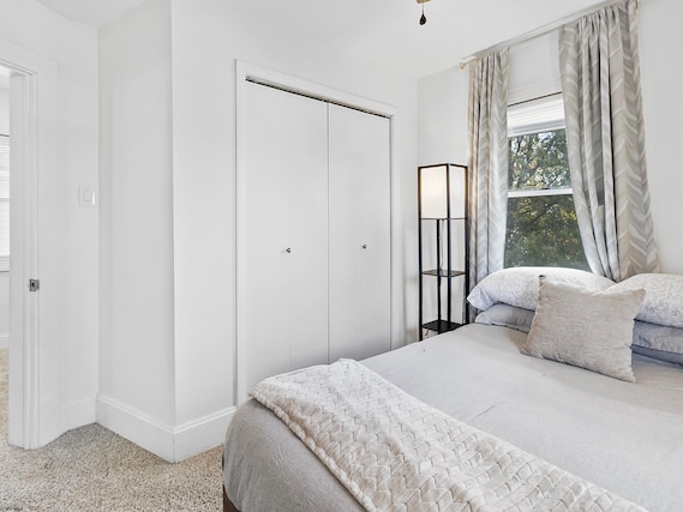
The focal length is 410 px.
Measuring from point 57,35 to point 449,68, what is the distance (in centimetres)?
260

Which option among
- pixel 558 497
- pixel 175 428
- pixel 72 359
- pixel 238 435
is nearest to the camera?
pixel 558 497

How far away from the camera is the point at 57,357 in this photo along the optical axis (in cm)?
245

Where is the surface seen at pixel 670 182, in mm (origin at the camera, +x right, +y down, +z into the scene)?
(1772, -394, 2176)

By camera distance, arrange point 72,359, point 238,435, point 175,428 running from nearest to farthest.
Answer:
point 238,435
point 175,428
point 72,359

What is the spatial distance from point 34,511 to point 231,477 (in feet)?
3.74

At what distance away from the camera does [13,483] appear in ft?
6.54

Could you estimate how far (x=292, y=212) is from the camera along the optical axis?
8.65 feet

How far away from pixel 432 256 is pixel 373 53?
1.62 m

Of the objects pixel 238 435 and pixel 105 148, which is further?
pixel 105 148

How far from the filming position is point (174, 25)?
83.0 inches

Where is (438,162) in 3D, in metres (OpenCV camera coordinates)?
(0.79, -0.76, 3.33)

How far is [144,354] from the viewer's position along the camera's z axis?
7.65ft

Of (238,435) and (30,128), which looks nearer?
(238,435)

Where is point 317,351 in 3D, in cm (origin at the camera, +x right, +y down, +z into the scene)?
(-16, 65, 282)

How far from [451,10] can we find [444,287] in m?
1.95

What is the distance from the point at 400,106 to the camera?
10.9 ft

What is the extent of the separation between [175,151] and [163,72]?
0.42 metres

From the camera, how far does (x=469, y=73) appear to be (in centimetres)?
304

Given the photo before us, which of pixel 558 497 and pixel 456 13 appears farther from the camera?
pixel 456 13

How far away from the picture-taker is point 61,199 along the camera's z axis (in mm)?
2457

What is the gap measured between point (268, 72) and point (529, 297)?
200 centimetres

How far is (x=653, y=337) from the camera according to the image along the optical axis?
1.82m
